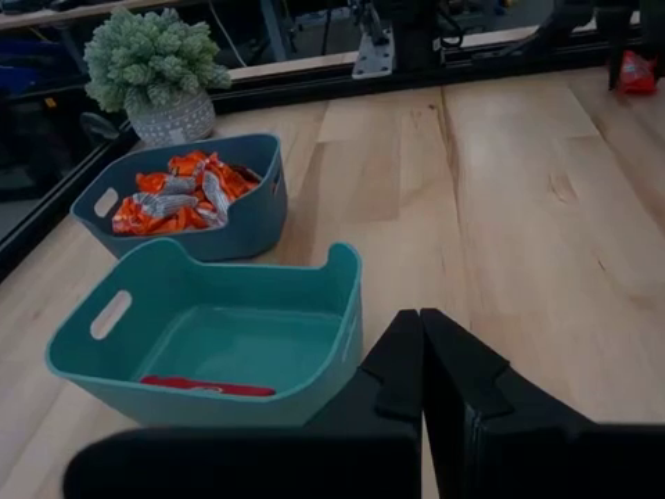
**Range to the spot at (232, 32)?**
Depth: 241.4 centimetres.

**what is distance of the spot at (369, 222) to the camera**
It's 36.1 centimetres away.

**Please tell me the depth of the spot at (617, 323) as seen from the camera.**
It's roughly 23.9 centimetres from the lens.

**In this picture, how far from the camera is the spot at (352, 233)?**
I'd estimate 35.4 centimetres.

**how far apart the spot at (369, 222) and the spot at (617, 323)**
It's about 19.0 centimetres.

